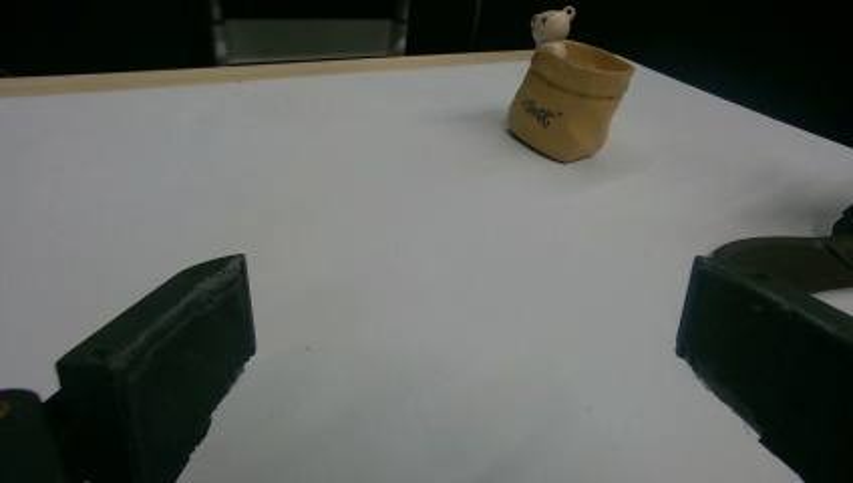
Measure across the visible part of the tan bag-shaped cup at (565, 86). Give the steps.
Actual size ≈ 10.2 cm
Opposite edges: (537, 152), (583, 45)
Size in pixels = √((583 − 537)² + (152 − 45)²) = 116 px
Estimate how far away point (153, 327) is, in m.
0.060
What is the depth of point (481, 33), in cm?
162.6
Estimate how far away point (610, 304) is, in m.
0.236
